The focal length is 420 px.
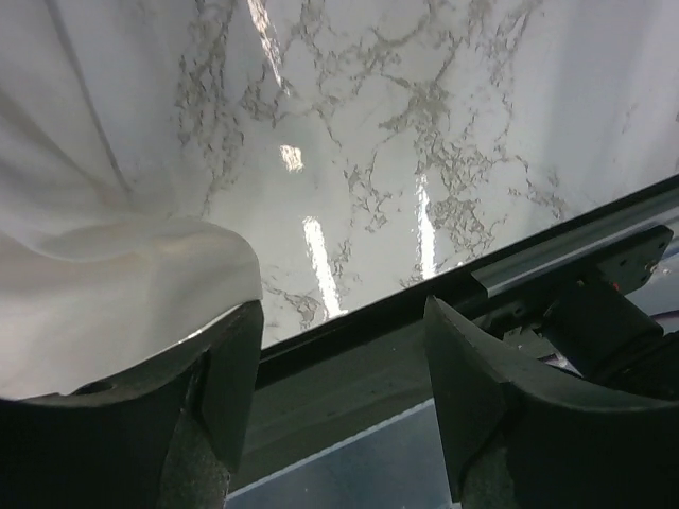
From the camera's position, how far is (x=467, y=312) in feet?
0.962

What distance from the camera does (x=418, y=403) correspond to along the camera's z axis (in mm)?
364

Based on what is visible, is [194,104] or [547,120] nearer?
[194,104]

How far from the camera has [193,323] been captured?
0.166 metres

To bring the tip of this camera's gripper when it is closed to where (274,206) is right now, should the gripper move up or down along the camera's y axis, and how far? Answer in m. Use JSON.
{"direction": "up", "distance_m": 0.041}

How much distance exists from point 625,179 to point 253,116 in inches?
10.03

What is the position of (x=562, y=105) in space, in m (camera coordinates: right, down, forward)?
(0.112, -0.078, 0.213)

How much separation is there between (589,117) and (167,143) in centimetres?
21.6

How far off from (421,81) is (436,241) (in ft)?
0.317

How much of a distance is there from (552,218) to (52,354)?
0.931 feet

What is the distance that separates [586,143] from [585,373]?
160 mm

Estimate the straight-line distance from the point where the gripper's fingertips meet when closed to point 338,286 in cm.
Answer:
8.5

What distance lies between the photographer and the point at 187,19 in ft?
0.424

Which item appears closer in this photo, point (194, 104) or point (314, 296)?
point (194, 104)

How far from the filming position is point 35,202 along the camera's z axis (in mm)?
129

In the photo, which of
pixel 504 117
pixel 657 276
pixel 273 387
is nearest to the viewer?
pixel 504 117

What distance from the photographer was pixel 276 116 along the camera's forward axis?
0.160 meters

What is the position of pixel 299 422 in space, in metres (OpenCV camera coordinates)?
(-0.034, 0.123, 0.307)

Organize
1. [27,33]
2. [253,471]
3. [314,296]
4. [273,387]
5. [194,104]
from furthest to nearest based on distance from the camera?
[253,471] → [273,387] → [314,296] → [194,104] → [27,33]

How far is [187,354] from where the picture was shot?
93mm

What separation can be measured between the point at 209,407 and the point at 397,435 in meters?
0.343

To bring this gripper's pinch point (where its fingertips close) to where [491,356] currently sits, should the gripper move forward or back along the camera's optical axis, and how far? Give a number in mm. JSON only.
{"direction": "back", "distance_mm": 59}

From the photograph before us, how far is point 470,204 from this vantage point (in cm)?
23.4

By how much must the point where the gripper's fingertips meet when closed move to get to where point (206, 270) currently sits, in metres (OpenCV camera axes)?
(-0.052, -0.013, 0.010)

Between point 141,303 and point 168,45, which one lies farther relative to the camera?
point 141,303

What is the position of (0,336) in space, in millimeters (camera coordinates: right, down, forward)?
(-130, 30, 155)

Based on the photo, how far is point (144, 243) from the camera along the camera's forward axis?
0.491 ft
